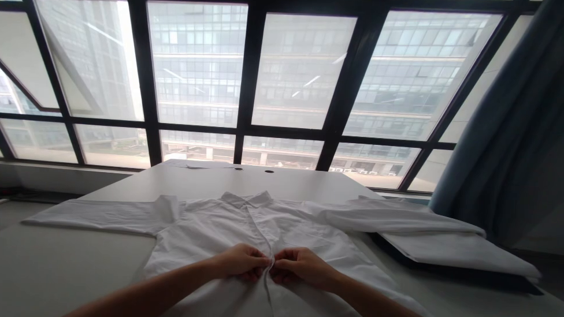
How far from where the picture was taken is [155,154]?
5.428 ft

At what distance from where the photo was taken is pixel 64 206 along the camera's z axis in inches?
16.62

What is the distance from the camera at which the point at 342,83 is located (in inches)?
68.29

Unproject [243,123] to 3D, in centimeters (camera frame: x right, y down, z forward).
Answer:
(-32.1, -38.0, 156.3)

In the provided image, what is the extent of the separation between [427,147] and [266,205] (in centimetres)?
210.9

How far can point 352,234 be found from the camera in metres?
0.56

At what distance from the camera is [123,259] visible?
11.07 inches

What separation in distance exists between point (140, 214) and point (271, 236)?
39.7cm

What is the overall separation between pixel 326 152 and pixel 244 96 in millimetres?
981

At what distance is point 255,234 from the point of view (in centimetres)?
44.7

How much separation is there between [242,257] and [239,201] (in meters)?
0.35

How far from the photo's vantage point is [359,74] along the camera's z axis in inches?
68.98

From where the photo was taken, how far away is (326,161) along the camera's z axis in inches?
76.69

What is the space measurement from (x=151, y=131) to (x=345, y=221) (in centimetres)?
178.7

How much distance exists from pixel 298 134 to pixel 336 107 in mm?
398

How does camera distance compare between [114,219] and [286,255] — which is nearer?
[286,255]

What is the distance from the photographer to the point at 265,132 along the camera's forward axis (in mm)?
1669

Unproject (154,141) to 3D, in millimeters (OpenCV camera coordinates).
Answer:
(-1208, -233, 1588)

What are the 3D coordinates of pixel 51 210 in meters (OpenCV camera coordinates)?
(-0.675, 0.195, 0.389)
